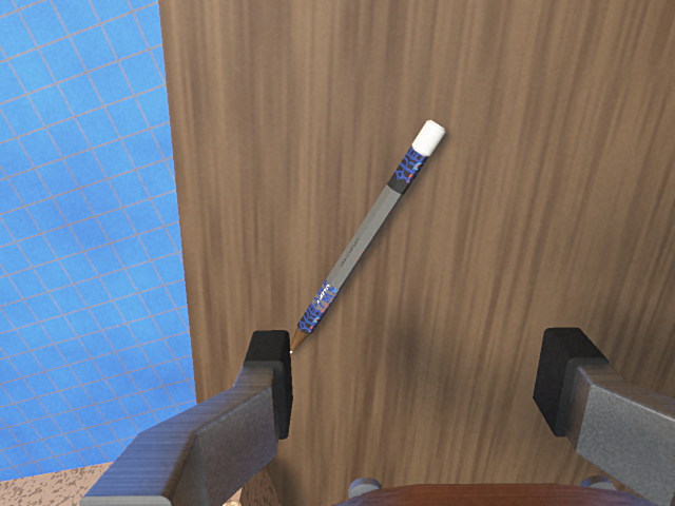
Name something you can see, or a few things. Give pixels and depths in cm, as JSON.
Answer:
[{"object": "pencil", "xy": [369, 229], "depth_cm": 18.8}]

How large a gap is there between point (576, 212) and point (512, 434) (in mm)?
118

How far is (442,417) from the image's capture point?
23.7 centimetres

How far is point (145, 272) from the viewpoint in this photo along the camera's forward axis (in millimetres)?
205

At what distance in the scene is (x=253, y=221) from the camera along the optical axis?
19.5 cm

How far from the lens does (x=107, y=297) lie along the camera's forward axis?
0.691 feet

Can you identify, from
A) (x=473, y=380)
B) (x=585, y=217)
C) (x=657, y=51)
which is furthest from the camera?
(x=473, y=380)

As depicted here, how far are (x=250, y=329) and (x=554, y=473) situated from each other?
6.96 inches

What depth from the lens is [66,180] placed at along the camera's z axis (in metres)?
0.189

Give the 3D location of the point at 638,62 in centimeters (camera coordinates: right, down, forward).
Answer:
(10.6, -6.7, 16.9)

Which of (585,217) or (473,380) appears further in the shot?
(473,380)

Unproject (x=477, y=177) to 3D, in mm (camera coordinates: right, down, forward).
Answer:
(54, -29, 187)

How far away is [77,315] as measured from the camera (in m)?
0.215

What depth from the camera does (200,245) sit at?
0.200 metres

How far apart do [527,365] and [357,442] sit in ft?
0.303

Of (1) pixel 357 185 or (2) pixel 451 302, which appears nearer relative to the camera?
(1) pixel 357 185

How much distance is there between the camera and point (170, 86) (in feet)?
0.570

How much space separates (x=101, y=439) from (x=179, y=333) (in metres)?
0.080
